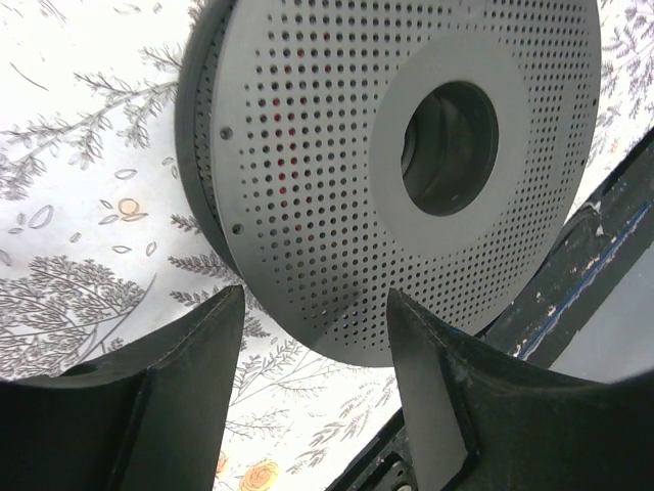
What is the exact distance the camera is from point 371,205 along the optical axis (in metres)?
0.15

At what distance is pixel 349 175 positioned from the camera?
0.467ft

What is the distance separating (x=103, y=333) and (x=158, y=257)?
0.143 feet

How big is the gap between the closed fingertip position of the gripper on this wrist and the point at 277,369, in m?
0.11

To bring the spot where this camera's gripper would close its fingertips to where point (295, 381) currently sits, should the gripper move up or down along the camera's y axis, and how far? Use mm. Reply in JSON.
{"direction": "down", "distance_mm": 64}

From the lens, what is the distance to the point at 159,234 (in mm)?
183

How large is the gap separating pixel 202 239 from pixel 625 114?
0.36 metres

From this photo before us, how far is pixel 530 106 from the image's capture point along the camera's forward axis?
0.18 m

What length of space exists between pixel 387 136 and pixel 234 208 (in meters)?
0.06

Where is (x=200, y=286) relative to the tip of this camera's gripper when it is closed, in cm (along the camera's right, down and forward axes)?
(-5.8, 0.1, 5.0)

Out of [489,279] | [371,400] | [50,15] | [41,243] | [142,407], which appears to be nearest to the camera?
[142,407]

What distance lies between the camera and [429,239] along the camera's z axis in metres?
0.17

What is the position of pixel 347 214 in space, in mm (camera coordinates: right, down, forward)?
(11, -13, 147)

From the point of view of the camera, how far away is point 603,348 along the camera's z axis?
0.46 m

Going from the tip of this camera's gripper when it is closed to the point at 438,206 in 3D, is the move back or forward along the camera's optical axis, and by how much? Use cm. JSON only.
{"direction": "forward", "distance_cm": 3.2}

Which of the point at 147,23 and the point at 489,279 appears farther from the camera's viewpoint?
the point at 489,279

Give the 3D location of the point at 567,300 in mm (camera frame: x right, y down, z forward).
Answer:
(242, 50, 387)

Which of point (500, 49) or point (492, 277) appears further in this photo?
point (492, 277)

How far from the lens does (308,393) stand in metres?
0.26

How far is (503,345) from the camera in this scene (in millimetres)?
359

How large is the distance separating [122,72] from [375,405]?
258 mm

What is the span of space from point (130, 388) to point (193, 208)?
0.13 meters

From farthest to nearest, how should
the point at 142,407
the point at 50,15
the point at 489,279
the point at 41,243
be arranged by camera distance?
the point at 489,279 > the point at 41,243 > the point at 50,15 > the point at 142,407

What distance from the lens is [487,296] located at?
0.20m

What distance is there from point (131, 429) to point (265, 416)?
200mm

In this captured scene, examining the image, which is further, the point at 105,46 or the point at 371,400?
the point at 371,400

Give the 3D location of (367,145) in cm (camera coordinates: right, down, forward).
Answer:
(1.7, -3.7, 14.2)
